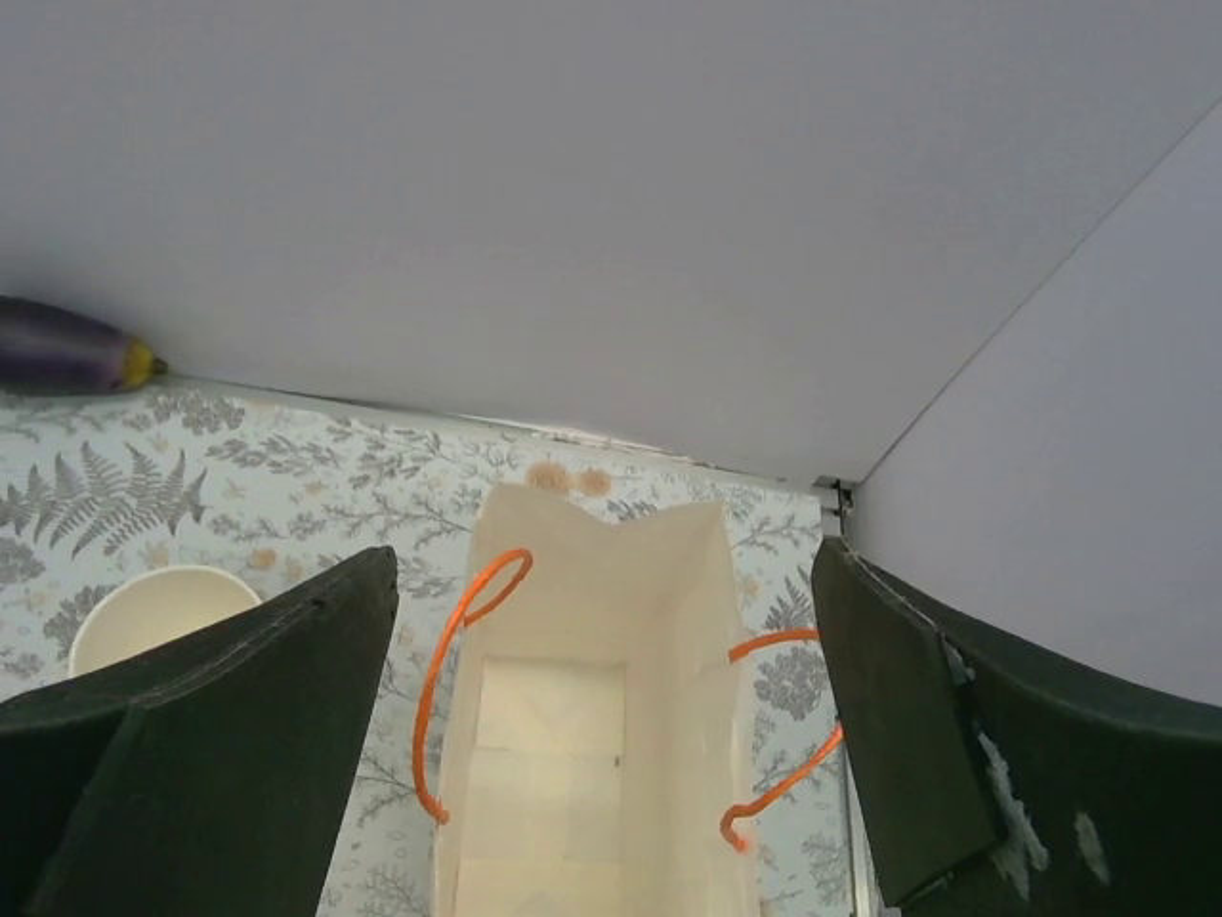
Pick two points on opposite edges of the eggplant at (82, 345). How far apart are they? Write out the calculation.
Actual span: about 6.2 cm
Opposite edges: (77, 395), (85, 317)
Span in the image = sqrt((85 - 77)^2 + (395 - 317)^2) = 78 px
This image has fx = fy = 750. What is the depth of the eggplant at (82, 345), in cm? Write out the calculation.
Depth = focal length * actual span / span in the image = 750 * 6.2 / 78 = 59.6 cm
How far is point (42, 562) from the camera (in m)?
0.541
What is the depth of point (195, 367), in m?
0.645
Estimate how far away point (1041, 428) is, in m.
0.480
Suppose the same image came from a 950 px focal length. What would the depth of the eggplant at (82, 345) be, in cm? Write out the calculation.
Depth = focal length * actual span / span in the image = 950 * 6.2 / 78 = 75.5 cm
